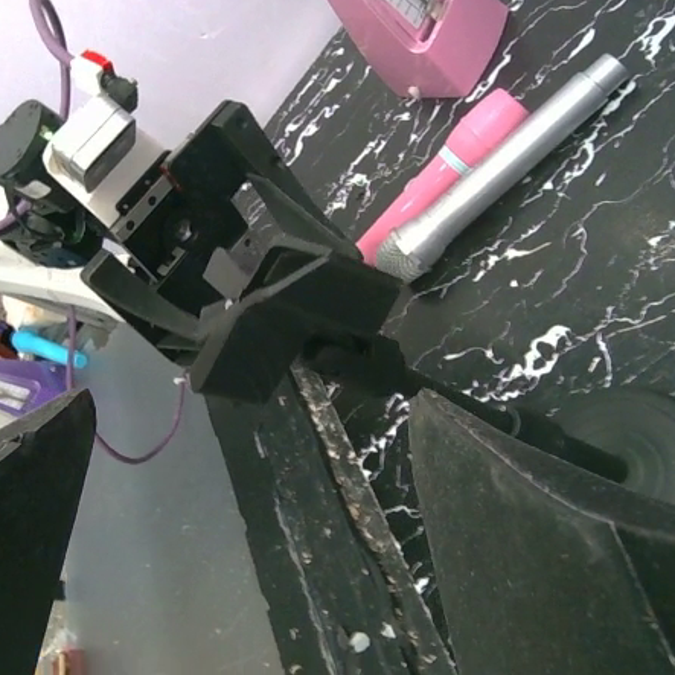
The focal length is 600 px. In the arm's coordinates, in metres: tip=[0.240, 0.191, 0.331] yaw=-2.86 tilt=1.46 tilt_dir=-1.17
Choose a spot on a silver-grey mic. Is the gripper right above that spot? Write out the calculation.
Silver-grey mic: at (532, 136)
Going straight down, the gripper lands at: (671, 554)
Gap right in the picture ≈ 0.011 m (measured parallel to the ground, though from here the point appears left of the landing spot)
Gap up in the picture ≈ 0.301 m
Picture right, in the arm's axes = (cos(yaw), sin(yaw)) = (cos(-2.86), sin(-2.86)) = (-0.961, -0.278)
Picture up, in the arm's axes = (-sin(yaw), cos(yaw)) = (0.278, -0.961)
Move = gap right * picture right + gap up * picture up = 0.011 * (-0.961, -0.278) + 0.301 * (0.278, -0.961) = (0.073, -0.292) m
Goal = tip + move = (0.240, 0.191) + (0.073, -0.292) = (0.313, -0.101) m
Distance to move = sqrt(0.073^2 + (-0.292)^2) = 0.301 m
Lined up (within 0.02 m)? 0.301 >= 0.02, so no
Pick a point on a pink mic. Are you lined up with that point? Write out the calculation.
Pink mic: at (438, 179)
Going straight down, the gripper lands at: (671, 554)
Gap right in the picture ≈ -0.070 m
Gap up in the picture ≈ 0.311 m
Picture right, in the arm's axes = (cos(yaw), sin(yaw)) = (cos(-2.86), sin(-2.86)) = (-0.961, -0.278)
Picture up, in the arm's axes = (-sin(yaw), cos(yaw)) = (0.278, -0.961)
Move = gap right * picture right + gap up * picture up = -0.070 * (-0.961, -0.278) + 0.311 * (0.278, -0.961) = (0.154, -0.279) m
Goal = tip + move = (0.240, 0.191) + (0.154, -0.279) = (0.394, -0.088) m
Distance to move = sqrt(0.154^2 + (-0.279)^2) = 0.319 m
Lined up (within 0.02 m)? 0.319 >= 0.02, so no
